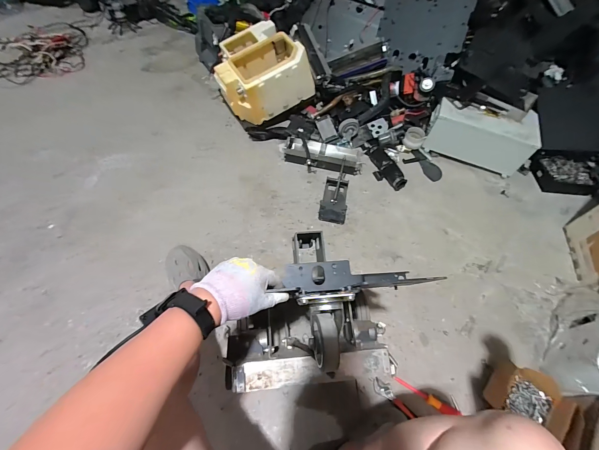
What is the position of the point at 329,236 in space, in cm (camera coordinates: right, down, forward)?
(12.0, 4.5, 112.1)

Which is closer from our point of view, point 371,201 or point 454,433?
point 454,433

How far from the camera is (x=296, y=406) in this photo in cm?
78.8

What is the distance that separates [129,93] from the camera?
1.55 metres

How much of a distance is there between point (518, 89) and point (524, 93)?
32 millimetres

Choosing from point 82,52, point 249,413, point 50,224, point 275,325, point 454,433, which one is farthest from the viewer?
point 82,52

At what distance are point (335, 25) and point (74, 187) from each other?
1488 mm

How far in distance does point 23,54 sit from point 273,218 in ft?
6.58

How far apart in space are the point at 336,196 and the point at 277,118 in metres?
0.54

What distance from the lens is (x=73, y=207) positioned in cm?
114.4

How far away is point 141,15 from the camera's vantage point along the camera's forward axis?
200.2cm

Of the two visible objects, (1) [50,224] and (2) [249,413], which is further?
(1) [50,224]

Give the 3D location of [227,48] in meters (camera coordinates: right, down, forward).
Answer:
(-0.361, -0.880, 1.413)

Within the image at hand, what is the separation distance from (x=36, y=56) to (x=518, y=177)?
2788mm

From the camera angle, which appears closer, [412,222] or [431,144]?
[412,222]

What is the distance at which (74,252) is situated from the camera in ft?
3.34

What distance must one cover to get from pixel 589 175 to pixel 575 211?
0.591ft

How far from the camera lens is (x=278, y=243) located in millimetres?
1078

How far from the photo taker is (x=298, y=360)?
2.169ft

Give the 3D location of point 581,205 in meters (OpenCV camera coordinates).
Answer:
(1.205, -0.081, 1.212)

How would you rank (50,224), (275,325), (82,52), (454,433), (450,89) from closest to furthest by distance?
(454,433) → (275,325) → (50,224) → (450,89) → (82,52)

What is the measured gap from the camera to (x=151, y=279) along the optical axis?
3.135 ft

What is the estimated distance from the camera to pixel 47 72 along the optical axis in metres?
1.65
